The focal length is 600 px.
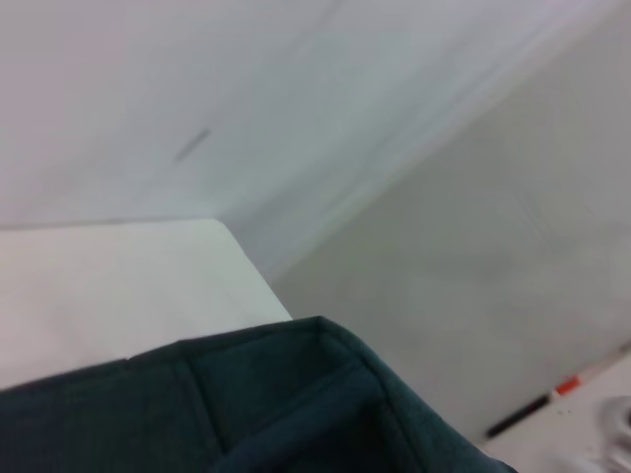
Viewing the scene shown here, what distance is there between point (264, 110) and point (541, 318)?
1.177 metres

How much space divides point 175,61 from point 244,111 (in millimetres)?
151

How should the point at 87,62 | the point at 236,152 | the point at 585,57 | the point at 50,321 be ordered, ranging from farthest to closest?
1. the point at 585,57
2. the point at 236,152
3. the point at 50,321
4. the point at 87,62

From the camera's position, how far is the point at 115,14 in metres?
0.359

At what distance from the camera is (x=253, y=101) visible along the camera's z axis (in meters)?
0.579

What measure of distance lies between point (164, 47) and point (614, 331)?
4.708 ft

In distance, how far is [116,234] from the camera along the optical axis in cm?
62.5

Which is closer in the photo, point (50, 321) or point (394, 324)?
point (50, 321)

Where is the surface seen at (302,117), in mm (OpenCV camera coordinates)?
(-8, -142, 696)

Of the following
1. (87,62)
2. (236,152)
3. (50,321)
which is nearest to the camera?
(87,62)

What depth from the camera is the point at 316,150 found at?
0.851 m

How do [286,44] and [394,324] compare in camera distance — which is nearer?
[286,44]

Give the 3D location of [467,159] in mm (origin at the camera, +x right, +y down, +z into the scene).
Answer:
(403, -205, 1532)

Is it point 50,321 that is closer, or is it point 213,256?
point 50,321

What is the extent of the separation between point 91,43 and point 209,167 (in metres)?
0.296

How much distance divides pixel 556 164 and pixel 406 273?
0.461m

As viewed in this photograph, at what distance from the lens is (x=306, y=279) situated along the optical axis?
1.697 metres

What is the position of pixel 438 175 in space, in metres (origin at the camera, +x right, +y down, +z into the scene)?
(0.334, -0.165, 1.557)

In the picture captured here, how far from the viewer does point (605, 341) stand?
151.7cm

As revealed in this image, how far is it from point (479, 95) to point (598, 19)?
0.371m

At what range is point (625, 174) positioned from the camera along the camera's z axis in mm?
1439

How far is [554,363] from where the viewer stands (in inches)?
61.20

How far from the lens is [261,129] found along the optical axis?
25.71 inches
